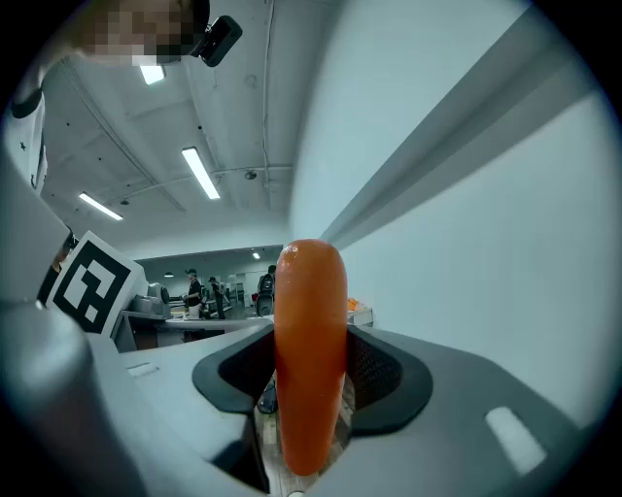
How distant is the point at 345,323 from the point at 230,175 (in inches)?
122.68

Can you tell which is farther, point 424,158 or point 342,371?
point 424,158

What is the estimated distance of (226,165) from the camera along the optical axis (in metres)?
2.12

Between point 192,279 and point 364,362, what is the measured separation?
12.244ft

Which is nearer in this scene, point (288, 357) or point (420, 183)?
point (288, 357)

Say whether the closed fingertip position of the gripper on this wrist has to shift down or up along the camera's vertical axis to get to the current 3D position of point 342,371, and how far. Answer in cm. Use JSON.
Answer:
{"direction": "down", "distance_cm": 2.4}

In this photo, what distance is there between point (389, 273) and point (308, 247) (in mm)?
793

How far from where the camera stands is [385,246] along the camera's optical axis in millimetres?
760

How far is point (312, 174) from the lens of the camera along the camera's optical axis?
134.1 centimetres

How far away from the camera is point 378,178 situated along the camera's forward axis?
583mm

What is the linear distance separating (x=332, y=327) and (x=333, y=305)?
13 millimetres

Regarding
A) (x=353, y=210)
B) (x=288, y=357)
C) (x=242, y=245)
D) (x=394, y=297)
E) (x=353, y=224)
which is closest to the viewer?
(x=288, y=357)

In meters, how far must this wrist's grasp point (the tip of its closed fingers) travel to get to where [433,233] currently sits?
0.62

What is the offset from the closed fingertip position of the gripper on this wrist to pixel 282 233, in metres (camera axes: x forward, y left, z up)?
(3.529, 0.718, 0.508)

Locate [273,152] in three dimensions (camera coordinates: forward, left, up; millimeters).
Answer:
(2009, 587, 1542)

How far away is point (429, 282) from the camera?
510mm

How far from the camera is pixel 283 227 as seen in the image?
367.5cm

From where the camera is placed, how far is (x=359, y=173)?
2.127 ft

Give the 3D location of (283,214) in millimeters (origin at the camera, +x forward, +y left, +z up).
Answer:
(3767, 735, 988)

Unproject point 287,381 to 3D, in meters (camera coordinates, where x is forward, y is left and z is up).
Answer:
(0.073, 0.015, -0.080)

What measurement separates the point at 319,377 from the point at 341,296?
0.166 feet

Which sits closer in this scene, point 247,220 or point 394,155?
point 394,155

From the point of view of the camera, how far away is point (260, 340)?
0.07 metres

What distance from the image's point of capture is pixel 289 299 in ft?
0.27

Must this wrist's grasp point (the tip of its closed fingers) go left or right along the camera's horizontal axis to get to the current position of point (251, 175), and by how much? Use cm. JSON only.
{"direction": "left", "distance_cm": 94.8}

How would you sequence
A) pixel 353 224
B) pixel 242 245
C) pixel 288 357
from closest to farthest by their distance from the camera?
pixel 288 357 → pixel 353 224 → pixel 242 245

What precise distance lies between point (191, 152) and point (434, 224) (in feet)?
7.92
